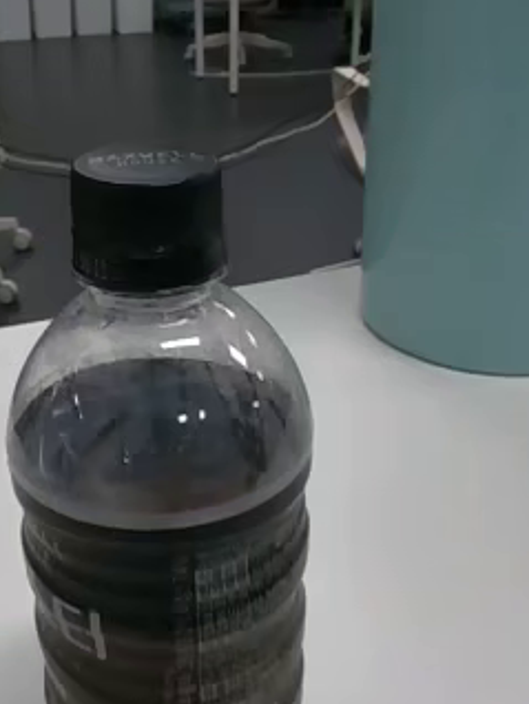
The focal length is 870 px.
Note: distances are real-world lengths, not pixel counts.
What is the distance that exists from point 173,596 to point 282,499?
0.099ft

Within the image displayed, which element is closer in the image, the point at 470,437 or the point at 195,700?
the point at 195,700

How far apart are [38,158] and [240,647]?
141.48 inches

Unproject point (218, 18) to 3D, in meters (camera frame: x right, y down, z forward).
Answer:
(-0.313, -2.242, 5.781)

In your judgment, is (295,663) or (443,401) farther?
(443,401)

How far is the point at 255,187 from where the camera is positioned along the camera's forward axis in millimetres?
3385

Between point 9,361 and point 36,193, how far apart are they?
9.786 feet

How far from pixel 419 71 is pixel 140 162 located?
0.277m

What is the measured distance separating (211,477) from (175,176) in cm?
5.8

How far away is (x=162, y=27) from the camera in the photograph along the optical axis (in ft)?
21.242

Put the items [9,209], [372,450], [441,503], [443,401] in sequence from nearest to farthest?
1. [441,503]
2. [372,450]
3. [443,401]
4. [9,209]

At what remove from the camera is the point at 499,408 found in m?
0.432

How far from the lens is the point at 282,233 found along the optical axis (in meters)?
2.946

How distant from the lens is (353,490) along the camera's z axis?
0.373 m

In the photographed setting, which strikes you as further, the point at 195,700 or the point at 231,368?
the point at 195,700

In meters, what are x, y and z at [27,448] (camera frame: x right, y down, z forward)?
(-0.048, 0.020, 0.177)

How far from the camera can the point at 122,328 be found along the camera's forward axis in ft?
0.555

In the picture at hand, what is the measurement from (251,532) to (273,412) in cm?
2.5

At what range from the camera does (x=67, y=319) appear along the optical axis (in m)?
0.178

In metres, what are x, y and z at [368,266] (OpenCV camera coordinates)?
(0.059, -0.048, 0.491)

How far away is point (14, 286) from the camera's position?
2.416 m

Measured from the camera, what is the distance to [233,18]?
4775mm

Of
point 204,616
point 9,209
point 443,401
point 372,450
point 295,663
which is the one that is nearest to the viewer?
point 204,616
